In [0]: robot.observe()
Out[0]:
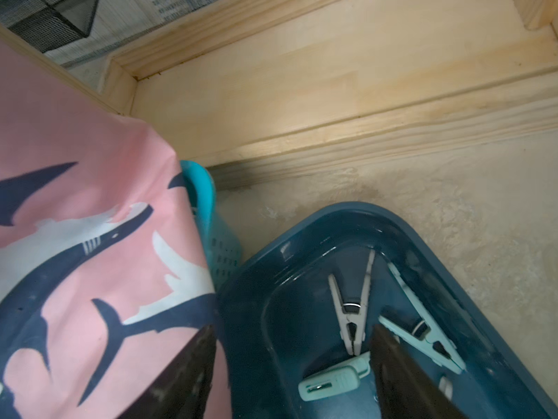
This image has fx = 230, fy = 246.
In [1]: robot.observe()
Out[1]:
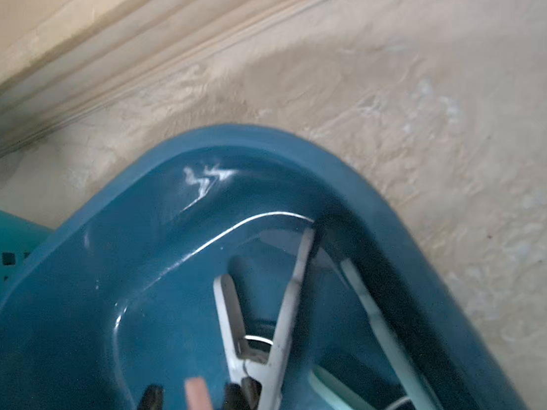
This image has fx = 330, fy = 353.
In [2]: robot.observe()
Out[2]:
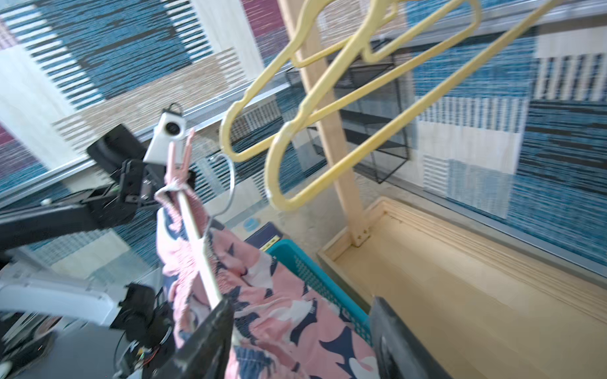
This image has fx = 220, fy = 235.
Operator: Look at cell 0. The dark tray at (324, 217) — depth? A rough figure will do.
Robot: ~17 centimetres
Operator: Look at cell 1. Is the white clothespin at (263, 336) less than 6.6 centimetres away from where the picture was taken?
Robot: no
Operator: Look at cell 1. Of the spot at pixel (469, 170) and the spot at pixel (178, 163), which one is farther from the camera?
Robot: the spot at pixel (469, 170)
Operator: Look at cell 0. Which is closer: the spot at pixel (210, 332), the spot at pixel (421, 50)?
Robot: the spot at pixel (210, 332)
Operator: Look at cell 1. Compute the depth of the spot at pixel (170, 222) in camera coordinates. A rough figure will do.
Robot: ~14 centimetres
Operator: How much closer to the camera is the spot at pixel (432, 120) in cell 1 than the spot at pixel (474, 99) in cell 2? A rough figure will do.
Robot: 31 centimetres
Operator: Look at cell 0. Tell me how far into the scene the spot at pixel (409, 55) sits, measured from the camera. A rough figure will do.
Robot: ~24 centimetres
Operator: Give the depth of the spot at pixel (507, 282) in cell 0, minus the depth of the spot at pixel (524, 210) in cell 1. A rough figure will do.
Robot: 4 centimetres
